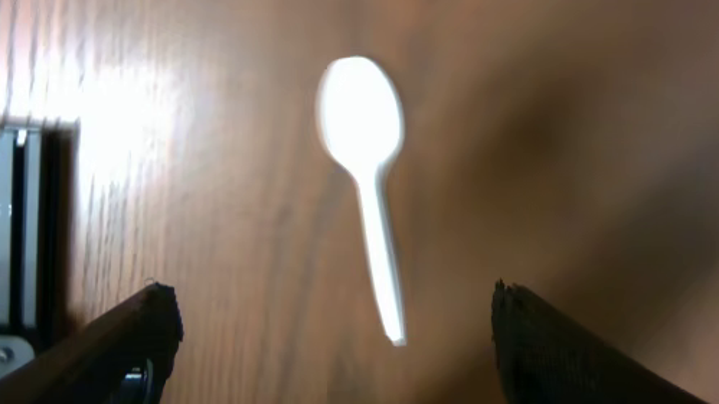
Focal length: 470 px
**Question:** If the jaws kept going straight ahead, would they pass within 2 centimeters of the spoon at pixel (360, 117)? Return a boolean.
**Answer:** False

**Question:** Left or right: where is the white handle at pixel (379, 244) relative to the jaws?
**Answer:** Right

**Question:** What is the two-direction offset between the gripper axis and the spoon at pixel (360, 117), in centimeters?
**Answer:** 1.6 centimeters right and 2.7 centimeters down

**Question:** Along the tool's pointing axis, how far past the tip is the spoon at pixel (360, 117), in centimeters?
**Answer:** About 16.6 centimeters

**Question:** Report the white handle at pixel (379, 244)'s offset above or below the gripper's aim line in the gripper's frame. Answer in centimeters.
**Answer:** 9.6 centimeters down

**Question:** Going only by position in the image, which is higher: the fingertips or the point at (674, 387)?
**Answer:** The fingertips

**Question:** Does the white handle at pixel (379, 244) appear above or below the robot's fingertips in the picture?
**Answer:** Above

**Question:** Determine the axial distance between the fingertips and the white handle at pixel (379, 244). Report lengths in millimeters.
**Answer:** About 145 millimeters

